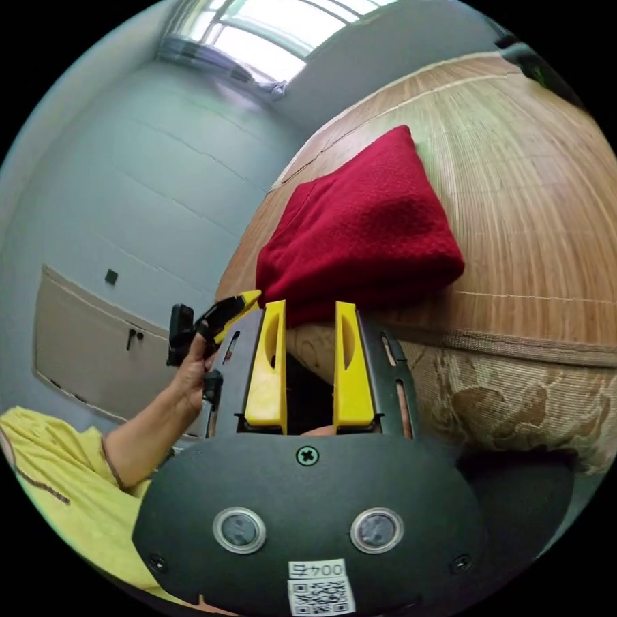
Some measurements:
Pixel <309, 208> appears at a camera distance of 35.8 centimetres.
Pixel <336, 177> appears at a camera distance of 35.5 centimetres.
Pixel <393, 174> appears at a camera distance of 17.9 centimetres.
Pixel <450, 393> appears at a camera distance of 13.5 centimetres.
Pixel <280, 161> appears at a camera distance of 189.7 centimetres.
